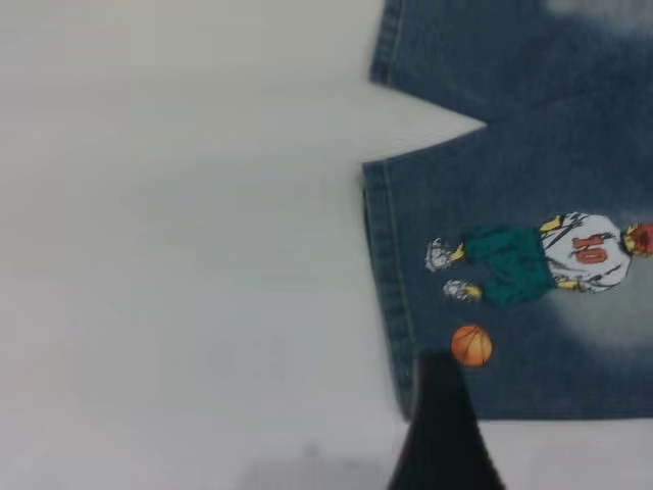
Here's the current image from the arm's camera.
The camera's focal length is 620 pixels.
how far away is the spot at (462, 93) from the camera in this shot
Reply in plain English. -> Along the camera's viewing axis, the spot at (462, 93) is 496 mm out.
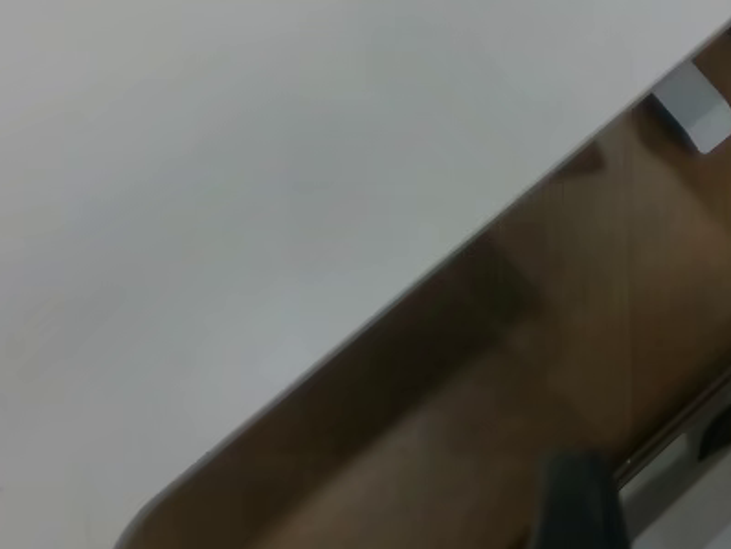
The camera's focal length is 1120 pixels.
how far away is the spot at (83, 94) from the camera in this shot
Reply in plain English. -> Along the camera's viewing axis, the spot at (83, 94) is 379 mm out.
